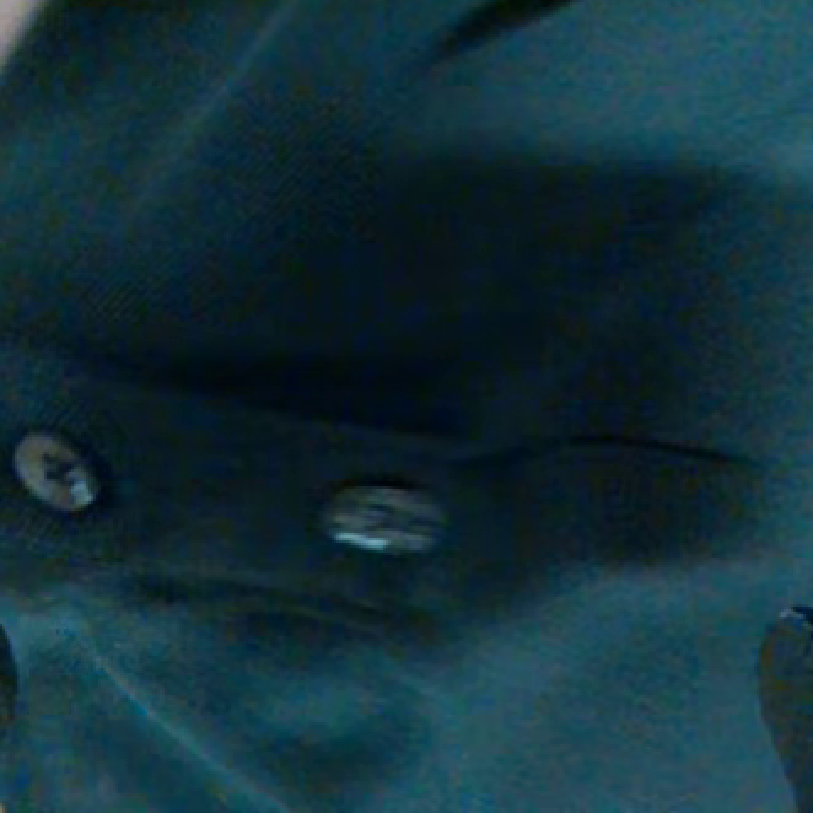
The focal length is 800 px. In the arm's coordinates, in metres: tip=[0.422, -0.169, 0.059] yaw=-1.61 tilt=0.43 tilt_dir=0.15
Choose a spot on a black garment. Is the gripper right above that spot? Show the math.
Black garment: at (620, 234)
Spot straight below the gripper: (412, 525)
Offset right in the picture ~ 0.041 m
Offset up in the picture ~ 0.060 m
Picture right, in the arm's axes = (cos(yaw), sin(yaw)) = (cos(-1.61), sin(-1.61)) = (-0.039, -0.999)
Picture up, in the arm's axes = (-sin(yaw), cos(yaw)) = (0.999, -0.039)
Move = offset right * picture right + offset up * picture up = 0.041 * (-0.039, -0.999) + 0.060 * (0.999, -0.039) = (0.058, -0.043) m
Target = tip + move = (0.422, -0.169) + (0.058, -0.043) = (0.480, -0.212) m
Distance to move = sqrt(0.058**2 + (-0.043)**2) = 0.072 m
Lined up (within 0.02 m)? 0.072 >= 0.02, so no
